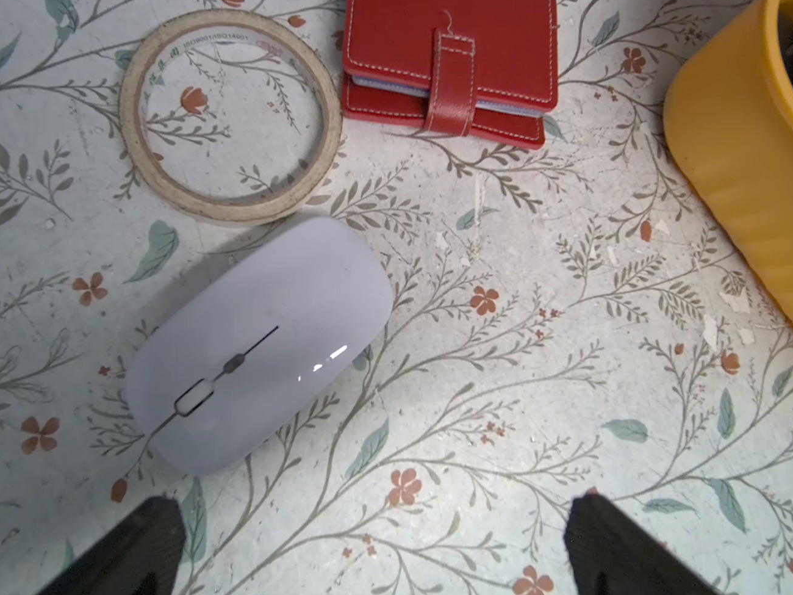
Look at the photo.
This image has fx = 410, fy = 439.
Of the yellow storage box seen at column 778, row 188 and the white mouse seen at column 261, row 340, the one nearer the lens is the white mouse.
